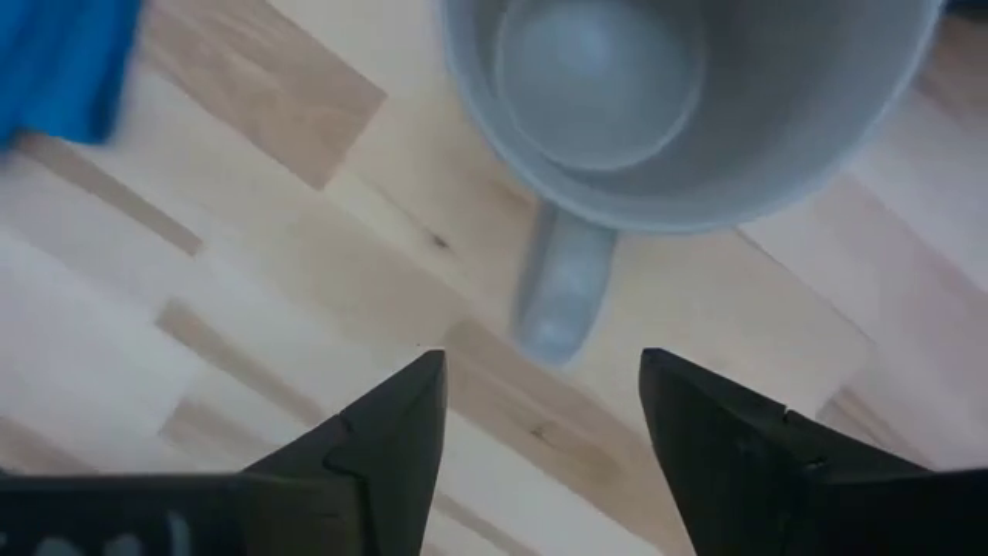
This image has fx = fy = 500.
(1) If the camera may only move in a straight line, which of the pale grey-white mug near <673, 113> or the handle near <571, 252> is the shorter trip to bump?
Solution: The handle.
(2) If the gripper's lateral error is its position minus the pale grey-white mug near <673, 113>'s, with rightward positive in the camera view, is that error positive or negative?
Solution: Negative.
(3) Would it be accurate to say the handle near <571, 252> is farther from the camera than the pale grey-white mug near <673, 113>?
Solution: No.
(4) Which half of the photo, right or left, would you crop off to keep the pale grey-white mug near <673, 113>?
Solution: Left.
